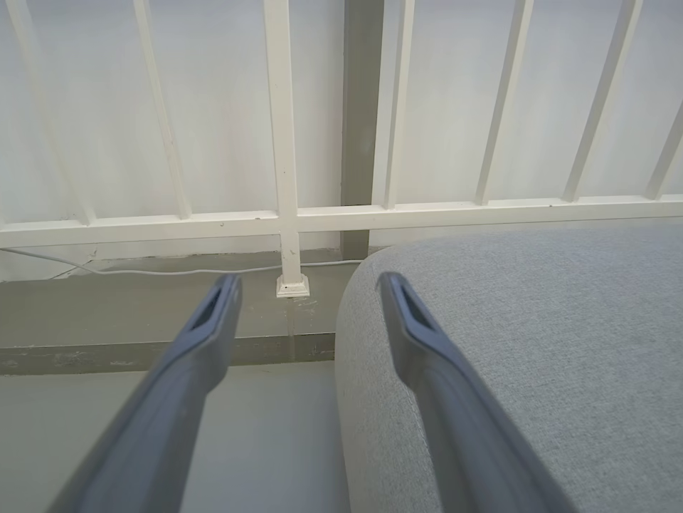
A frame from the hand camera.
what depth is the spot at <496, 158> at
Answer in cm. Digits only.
67.1
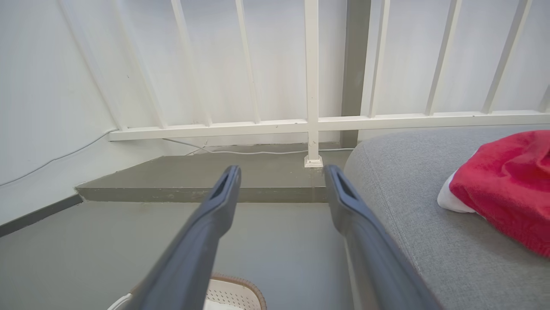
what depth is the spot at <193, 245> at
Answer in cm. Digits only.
6.5
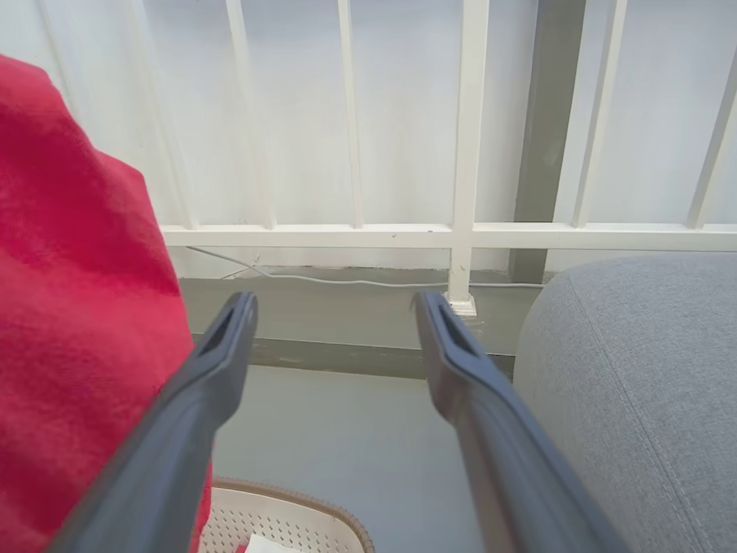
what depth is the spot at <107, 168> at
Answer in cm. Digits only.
14.1
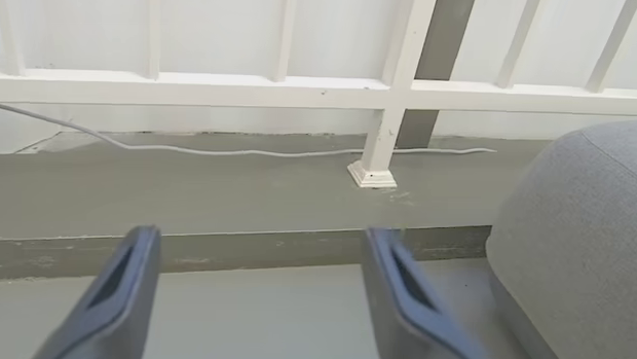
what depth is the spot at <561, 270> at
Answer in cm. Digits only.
60.3
